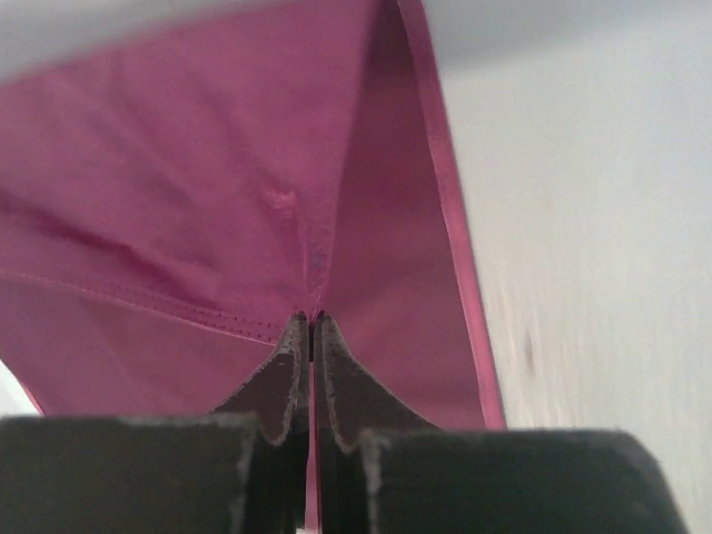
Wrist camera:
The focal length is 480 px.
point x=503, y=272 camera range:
8.1 in.
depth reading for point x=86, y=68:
9.3 in.
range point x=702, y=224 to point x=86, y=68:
11.0 in.
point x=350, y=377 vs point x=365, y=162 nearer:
Point x=350, y=377.
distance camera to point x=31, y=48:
10.0 in.
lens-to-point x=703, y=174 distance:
6.4 in.
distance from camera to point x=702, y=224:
6.6 in.
